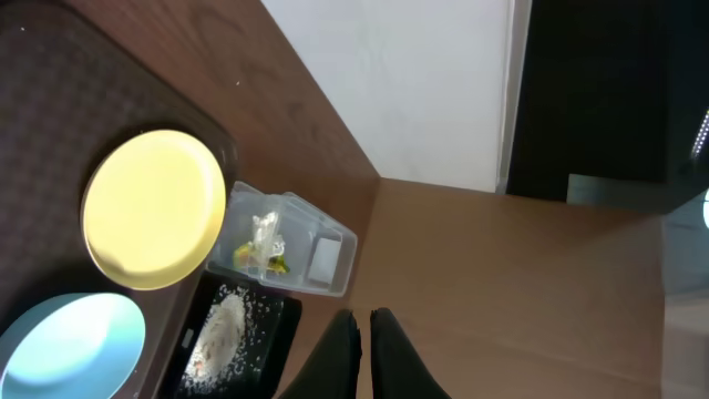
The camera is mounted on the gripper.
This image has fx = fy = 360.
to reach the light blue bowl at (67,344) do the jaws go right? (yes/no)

no

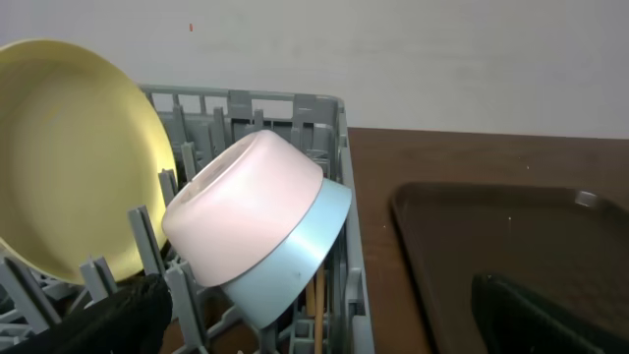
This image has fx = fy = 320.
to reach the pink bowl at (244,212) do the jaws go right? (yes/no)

no

